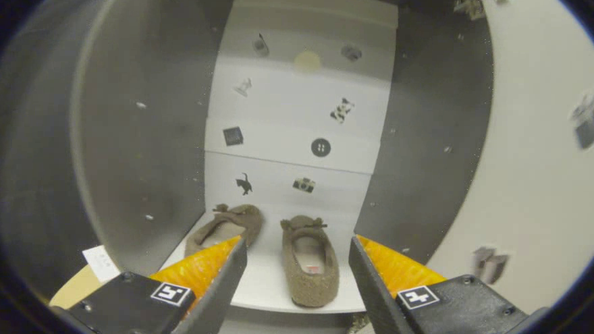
Locate the white back panel and estimate the distance from the camera (millimetres).
x=299, y=113, 412 millimeters
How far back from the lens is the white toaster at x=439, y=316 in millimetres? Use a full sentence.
I can't find the white toaster in this picture.
Locate the white bottom shelf and estimate the distance from the camera (millimetres).
x=264, y=289, 286 millimeters
What's the distance from my viewpoint to pixel x=368, y=32 in millimetres? Use a full sentence.
From where the picture was taken, pixel x=368, y=32 is about 363 millimeters away.
